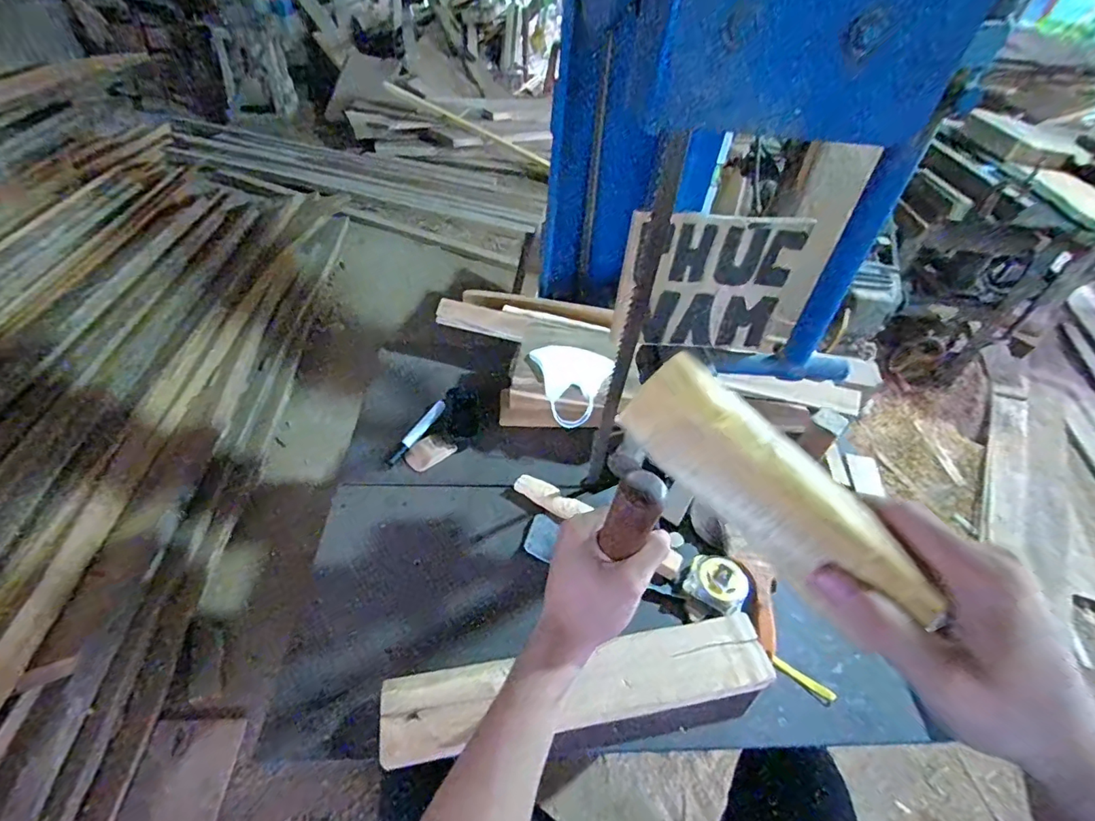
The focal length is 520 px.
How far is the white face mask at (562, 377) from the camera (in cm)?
76.9
